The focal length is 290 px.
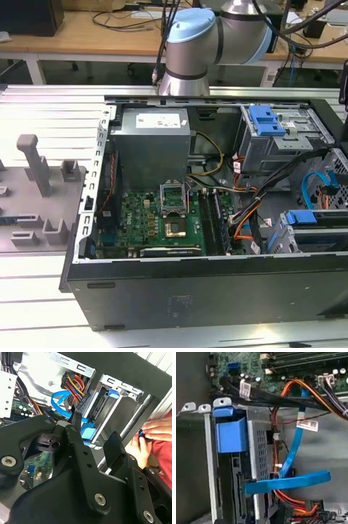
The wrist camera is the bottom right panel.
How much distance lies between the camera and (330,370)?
35.7cm

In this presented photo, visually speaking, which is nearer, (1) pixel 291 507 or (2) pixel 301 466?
(1) pixel 291 507

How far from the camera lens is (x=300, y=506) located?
261mm

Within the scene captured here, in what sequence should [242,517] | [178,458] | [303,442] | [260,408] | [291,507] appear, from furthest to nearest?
[303,442], [260,408], [178,458], [242,517], [291,507]

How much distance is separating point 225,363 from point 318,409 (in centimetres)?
15.5

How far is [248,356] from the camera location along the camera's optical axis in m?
0.392

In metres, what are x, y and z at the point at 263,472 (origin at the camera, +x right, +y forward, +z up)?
(0.001, 0.285, -0.033)

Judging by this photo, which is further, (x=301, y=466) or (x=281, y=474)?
(x=301, y=466)

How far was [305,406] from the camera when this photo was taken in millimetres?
319

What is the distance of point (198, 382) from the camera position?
1.173 feet

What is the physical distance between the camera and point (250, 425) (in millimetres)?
256

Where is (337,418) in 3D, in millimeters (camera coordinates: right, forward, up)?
(98, 378, 26)

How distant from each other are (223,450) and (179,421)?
9.2cm

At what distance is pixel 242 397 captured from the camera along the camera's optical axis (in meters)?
0.330

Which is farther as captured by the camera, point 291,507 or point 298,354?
point 298,354

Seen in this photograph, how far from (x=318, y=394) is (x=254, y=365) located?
116 mm

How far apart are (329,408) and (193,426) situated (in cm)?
16.6

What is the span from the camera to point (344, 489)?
379 mm

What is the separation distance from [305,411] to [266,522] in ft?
0.425

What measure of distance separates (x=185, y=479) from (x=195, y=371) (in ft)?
0.441

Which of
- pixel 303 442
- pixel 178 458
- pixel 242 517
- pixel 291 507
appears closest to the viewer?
pixel 291 507

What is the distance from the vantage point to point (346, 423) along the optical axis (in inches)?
14.77

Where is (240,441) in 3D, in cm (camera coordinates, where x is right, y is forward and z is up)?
(-1.9, 25.0, -0.3)
